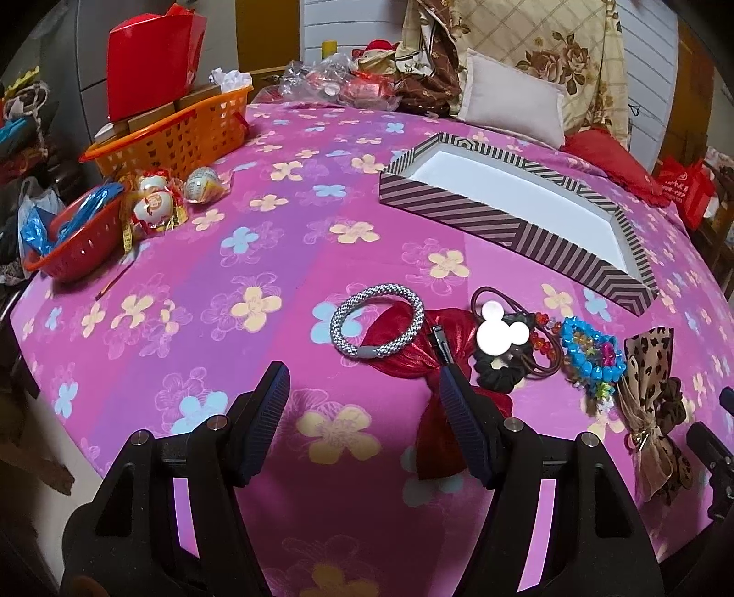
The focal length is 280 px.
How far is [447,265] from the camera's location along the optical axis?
0.231m

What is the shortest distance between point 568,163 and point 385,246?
55.8 centimetres

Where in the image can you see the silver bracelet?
(376, 328)

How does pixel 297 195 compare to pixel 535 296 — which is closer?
pixel 535 296

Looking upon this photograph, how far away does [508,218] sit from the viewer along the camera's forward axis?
0.224 meters

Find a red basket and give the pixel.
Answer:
(78, 248)

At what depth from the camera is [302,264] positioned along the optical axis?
227 mm

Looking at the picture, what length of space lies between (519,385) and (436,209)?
0.591ft

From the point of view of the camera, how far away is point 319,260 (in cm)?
23.0

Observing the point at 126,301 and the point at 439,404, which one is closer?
the point at 439,404

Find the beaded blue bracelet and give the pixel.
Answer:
[594, 353]

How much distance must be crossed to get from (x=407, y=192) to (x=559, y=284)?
6.88 inches

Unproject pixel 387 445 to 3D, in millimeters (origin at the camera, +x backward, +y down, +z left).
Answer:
(-136, 77, -13)

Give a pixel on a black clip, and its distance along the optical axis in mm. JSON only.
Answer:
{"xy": [441, 342], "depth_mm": 154}

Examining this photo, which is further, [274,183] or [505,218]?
[274,183]

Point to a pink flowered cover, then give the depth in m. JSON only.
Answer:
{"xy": [275, 256], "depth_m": 0.233}

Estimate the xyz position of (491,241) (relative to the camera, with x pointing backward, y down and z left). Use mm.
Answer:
(-254, -58, -126)

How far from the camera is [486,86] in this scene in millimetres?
712

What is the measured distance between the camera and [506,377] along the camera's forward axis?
0.149 meters

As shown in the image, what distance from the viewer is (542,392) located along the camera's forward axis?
0.503 ft

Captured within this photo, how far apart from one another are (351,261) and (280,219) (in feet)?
0.326

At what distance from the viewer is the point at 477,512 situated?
108mm

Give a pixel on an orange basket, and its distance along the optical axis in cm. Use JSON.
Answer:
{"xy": [183, 133], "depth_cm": 29.4}
